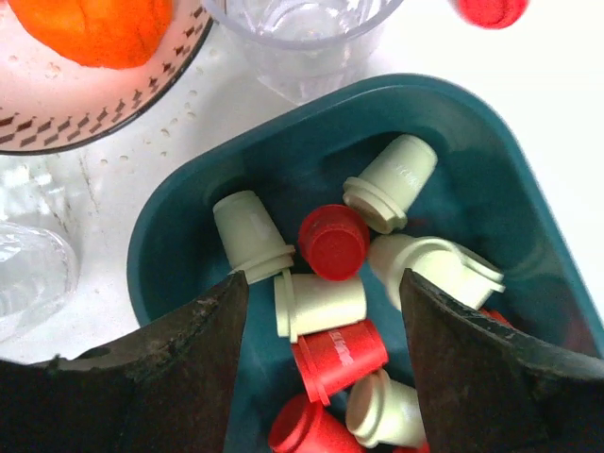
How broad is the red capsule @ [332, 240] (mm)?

The red capsule @ [332, 240] is approximately 33 mm in width.

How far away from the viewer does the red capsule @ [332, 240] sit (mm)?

From where the picture was taken, the red capsule @ [332, 240] is about 160 mm away.

